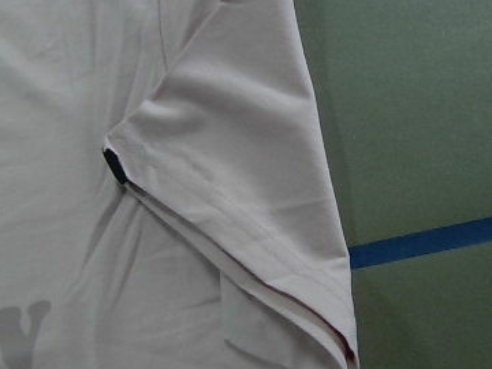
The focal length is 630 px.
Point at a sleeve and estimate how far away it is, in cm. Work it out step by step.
Location: (220, 151)
Edges: (110, 164), (318, 124)
Apparent size = sqrt((318 - 110)^2 + (164 - 124)^2) = 212 px
Physical size: about 10.1 cm
Distance = focal length * physical size / apparent size = 630 * 10.1 / 212 = 30.0 cm
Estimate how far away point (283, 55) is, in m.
0.305
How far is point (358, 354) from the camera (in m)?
0.272
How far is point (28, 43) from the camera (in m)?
0.341
